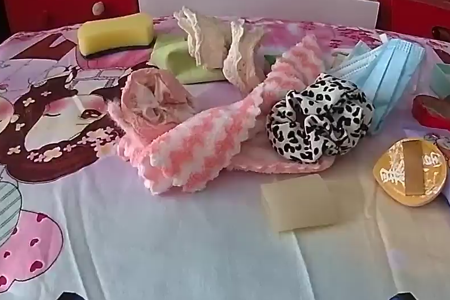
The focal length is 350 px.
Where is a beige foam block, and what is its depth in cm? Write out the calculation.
Location: (298, 201)
Edges: (295, 177), (304, 227)
Apparent size = sqrt((304 - 295)^2 + (227 - 177)^2) = 51 px
Real size: about 3.2 cm
Distance = focal length * real size / apparent size = 350 * 3.2 / 51 = 22.0 cm
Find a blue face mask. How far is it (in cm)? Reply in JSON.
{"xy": [383, 71], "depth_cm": 25.4}
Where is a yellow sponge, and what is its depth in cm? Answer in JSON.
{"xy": [102, 34], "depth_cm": 36.8}
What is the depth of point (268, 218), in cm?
21.1
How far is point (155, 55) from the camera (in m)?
0.317
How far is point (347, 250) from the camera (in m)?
0.195
